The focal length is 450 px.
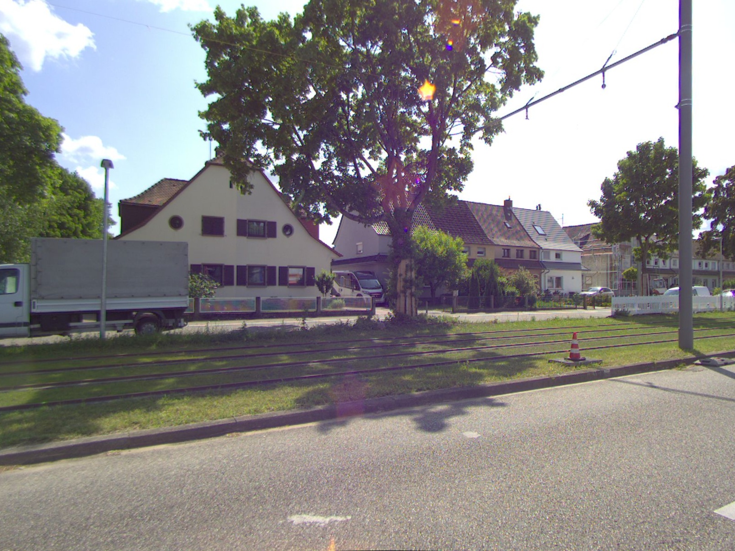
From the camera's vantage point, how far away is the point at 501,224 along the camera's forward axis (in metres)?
46.9

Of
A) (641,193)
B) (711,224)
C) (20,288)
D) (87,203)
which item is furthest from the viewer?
(87,203)

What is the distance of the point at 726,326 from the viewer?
1604 centimetres

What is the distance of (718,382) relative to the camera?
6873 mm

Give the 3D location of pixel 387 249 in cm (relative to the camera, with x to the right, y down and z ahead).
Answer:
(85, -101, 1837)

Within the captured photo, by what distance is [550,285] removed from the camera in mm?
47148

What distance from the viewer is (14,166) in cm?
1209

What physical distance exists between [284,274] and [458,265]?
13.3m

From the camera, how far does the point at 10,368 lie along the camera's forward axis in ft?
28.0

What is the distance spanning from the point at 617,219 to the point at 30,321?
86.1ft

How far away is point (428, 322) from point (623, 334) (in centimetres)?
628

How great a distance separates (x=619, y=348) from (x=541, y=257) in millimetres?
38882

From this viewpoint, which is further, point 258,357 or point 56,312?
point 56,312

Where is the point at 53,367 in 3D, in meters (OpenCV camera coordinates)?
(-5.72, 1.62, 8.58)

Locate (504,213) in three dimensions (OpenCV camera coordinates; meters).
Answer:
(15.11, -6.59, 48.95)

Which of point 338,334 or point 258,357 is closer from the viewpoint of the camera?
point 258,357

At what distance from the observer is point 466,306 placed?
29.1 metres

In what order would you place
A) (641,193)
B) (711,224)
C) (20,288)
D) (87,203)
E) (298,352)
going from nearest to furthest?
(298,352) → (20,288) → (641,193) → (711,224) → (87,203)

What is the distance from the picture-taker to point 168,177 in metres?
30.3

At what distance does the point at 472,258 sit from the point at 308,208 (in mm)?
16146

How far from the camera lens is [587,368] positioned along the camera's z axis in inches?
310

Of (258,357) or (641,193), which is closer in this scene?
(258,357)

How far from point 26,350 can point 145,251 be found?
3891mm
